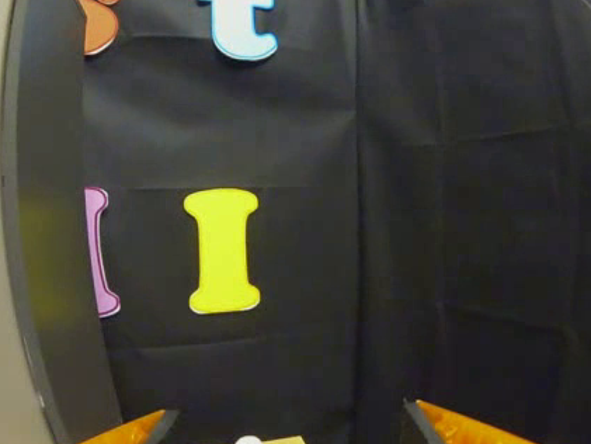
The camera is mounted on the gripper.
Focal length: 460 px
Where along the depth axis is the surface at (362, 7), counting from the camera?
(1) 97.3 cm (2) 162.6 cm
(1)
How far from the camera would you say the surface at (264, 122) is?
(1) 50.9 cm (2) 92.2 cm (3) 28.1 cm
(2)
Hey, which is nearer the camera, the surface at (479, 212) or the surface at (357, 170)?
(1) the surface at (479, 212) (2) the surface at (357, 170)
(1)
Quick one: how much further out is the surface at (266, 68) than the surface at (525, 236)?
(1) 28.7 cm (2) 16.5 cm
(1)
